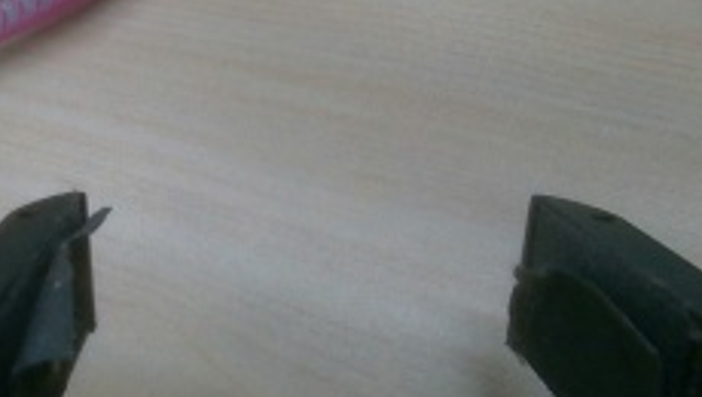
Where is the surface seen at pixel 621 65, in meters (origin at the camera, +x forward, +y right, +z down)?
(0.149, 0.055, -0.028)

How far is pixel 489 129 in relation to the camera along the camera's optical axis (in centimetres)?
14.5

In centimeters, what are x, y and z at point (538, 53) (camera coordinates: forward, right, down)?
(15.2, 4.0, -3.2)

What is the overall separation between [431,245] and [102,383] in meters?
0.071

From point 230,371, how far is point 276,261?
0.024m

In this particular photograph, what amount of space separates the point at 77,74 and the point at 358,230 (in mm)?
82

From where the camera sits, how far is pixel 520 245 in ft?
0.442

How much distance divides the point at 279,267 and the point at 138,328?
0.031 m

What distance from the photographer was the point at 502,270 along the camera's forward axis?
0.432 ft

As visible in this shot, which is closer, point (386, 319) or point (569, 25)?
point (386, 319)

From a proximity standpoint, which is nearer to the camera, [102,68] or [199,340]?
[199,340]

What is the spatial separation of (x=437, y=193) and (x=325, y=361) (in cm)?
4.1

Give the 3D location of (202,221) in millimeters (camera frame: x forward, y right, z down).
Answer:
(140, -32, 5)

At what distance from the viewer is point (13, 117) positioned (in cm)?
15.4

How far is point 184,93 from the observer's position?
0.154 metres

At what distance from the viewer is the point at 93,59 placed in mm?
160

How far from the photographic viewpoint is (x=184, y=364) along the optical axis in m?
0.128

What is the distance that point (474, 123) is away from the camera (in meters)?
0.147

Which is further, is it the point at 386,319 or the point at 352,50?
the point at 352,50

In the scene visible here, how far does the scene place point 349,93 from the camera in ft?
0.498

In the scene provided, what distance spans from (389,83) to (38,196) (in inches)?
3.33
